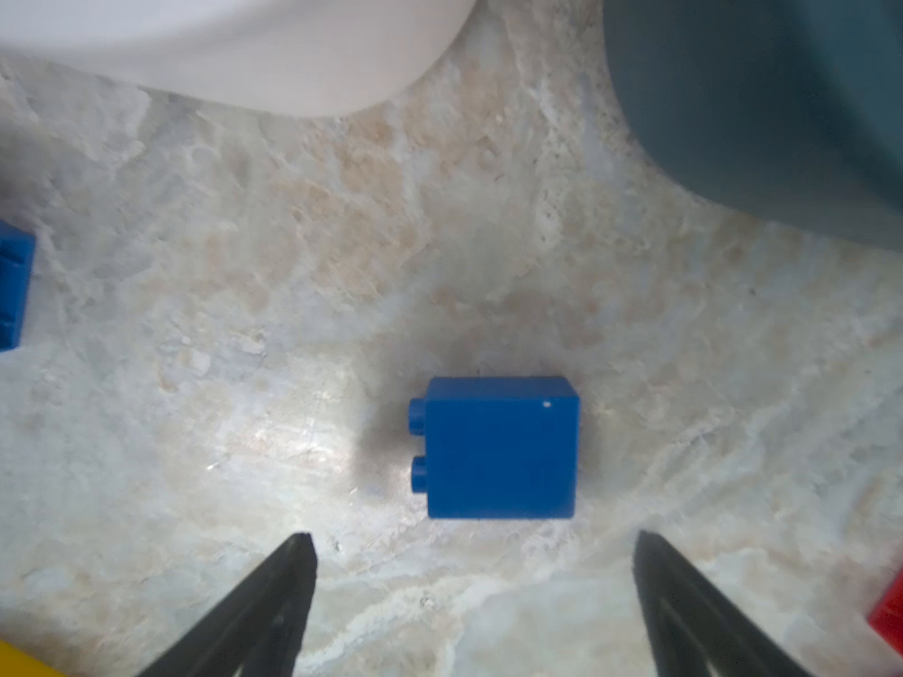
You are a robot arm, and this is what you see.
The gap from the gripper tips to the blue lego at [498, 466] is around 2.1 centimetres.
